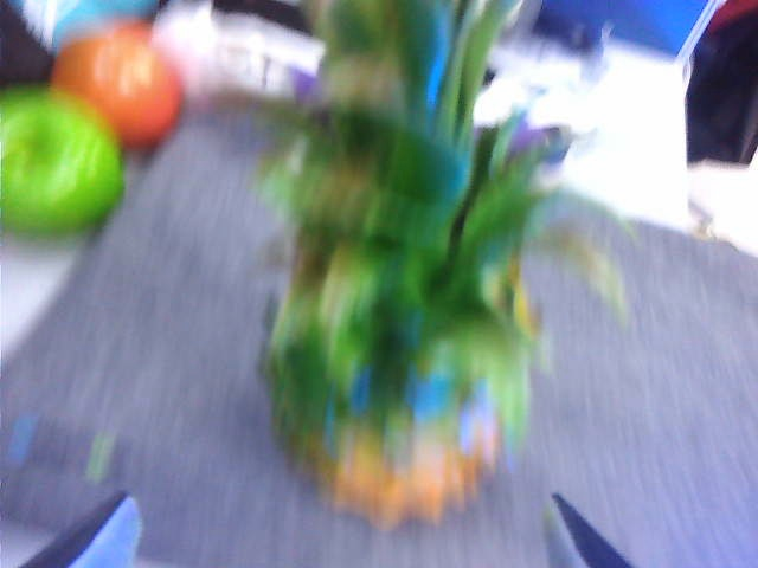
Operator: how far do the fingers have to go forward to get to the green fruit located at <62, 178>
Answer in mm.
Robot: 214 millimetres
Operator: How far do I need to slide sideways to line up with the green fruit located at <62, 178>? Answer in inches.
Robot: left by 6.6 inches
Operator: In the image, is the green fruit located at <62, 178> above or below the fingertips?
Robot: above
